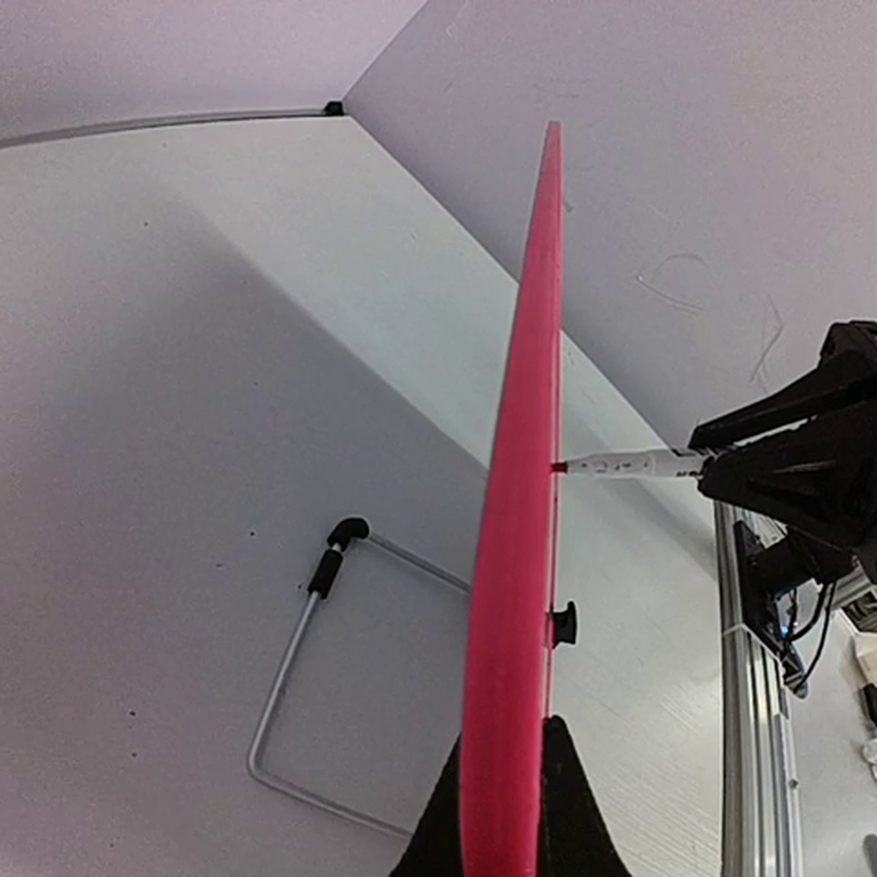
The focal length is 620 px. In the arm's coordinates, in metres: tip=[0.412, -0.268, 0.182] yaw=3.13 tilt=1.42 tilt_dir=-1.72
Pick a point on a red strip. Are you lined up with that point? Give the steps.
Red strip: at (508, 649)
Where the gripper would land, going straight down: (196, 854)
Offset right in the image ~ -0.035 m, ignoring height (the point only appears right of the landing spot because of the viewpoint)
Offset up in the image ~ -0.013 m, ignoring height (the point only appears above the landing spot because of the viewpoint)
Image right, in the arm's axes = (cos(yaw), sin(yaw)) = (cos(3.13), sin(3.13)) = (-1.000, 0.012)
Image up, in the arm's axes = (-sin(yaw), cos(yaw)) = (-0.012, -1.000)
Move = offset right * image right + offset up * image up = -0.035 * (-1.000, 0.012) + (-0.013) * (-0.012, -1.000) = (0.035, 0.013) m
New position = tip + move = (0.412, -0.268) + (0.035, 0.013) = (0.447, -0.255) m
Length of the move = sqrt(0.035**2 + 0.013**2) = 0.037 m
Lined up (within 0.02 m)? 0.037 >= 0.02, so no
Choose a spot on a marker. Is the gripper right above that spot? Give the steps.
Marker: at (669, 461)
Where the gripper would land, going straight down: (196, 854)
Offset right in the image ~ 0.068 m
Offset up in the image ~ 0.119 m
Image right, in the arm's axes = (cos(yaw), sin(yaw)) = (cos(3.13), sin(3.13)) = (-1.000, 0.012)
Image up, in the arm's axes = (-sin(yaw), cos(yaw)) = (-0.012, -1.000)
Move = offset right * image right + offset up * image up = 0.068 * (-1.000, 0.012) + 0.119 * (-0.012, -1.000) = (-0.069, -0.118) m
New position = tip + move = (0.412, -0.268) + (-0.069, -0.118) = (0.343, -0.386) m
Length of the move = sqrt((-0.069)**2 + (-0.118)**2) = 0.137 m
Lined up (within 0.02 m)? 0.137 >= 0.02, so no
